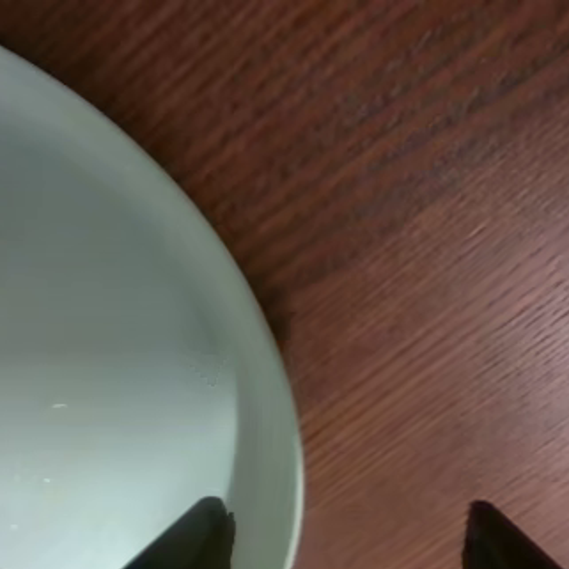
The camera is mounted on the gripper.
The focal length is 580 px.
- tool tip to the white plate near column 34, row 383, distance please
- It measures 8.2 centimeters.
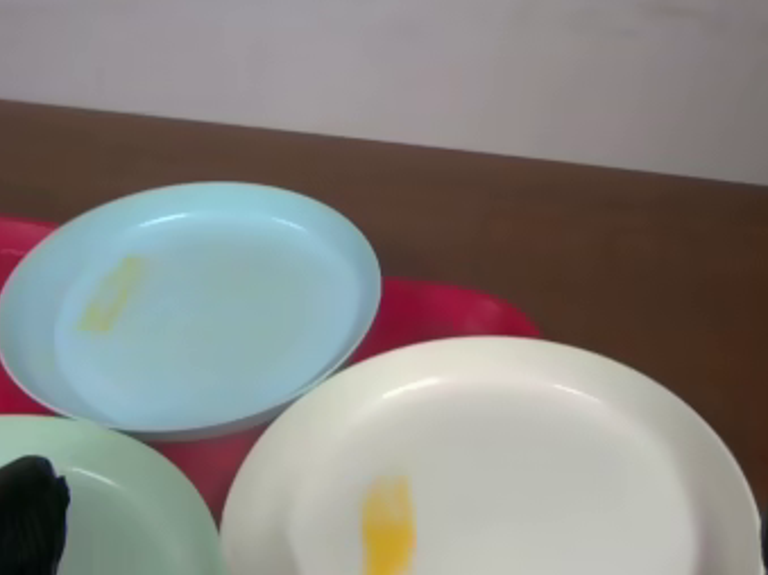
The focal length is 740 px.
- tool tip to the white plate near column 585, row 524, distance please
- It measures 20.2 centimeters.
